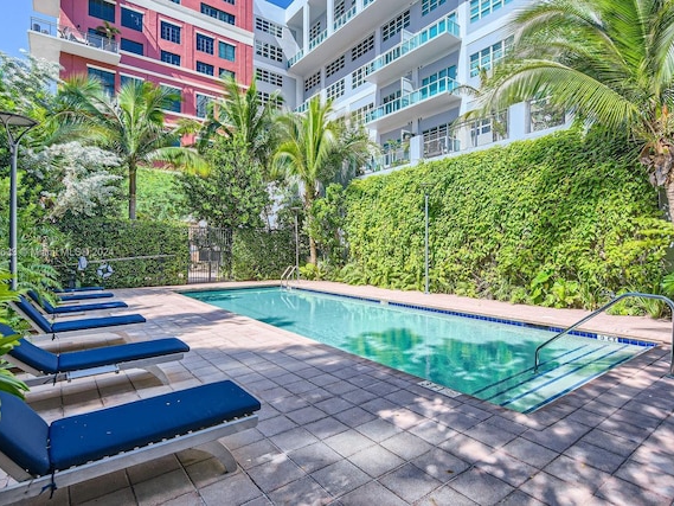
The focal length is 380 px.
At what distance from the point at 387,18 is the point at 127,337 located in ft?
87.3

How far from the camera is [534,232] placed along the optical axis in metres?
9.94

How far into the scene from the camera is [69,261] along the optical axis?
1307 cm

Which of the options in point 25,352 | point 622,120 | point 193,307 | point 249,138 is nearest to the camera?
point 25,352

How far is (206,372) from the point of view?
4.97 meters

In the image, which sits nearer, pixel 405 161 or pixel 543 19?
pixel 543 19

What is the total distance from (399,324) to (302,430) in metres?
6.27

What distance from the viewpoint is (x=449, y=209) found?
1220cm

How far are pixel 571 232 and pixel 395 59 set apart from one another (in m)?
17.7

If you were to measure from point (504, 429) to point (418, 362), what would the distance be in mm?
3227

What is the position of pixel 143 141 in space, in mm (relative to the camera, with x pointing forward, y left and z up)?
(15387, 7657, 4419)

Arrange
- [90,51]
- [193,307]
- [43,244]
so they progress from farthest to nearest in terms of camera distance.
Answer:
[90,51] → [43,244] → [193,307]

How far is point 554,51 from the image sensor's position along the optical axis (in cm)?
823

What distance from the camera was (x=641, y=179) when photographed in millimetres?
8145

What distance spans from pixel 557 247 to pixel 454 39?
622 inches

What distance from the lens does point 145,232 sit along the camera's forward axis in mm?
14716

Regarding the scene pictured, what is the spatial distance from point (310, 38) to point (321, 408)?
35478 mm

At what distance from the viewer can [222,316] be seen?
876 cm

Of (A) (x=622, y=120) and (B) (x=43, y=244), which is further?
(B) (x=43, y=244)

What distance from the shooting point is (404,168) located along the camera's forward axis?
14006 millimetres

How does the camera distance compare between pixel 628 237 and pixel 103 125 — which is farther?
pixel 103 125

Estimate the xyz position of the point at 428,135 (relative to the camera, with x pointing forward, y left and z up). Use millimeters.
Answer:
(21524, -5143, 6595)

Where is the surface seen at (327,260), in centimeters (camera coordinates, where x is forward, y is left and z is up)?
(1735, 42, -32)
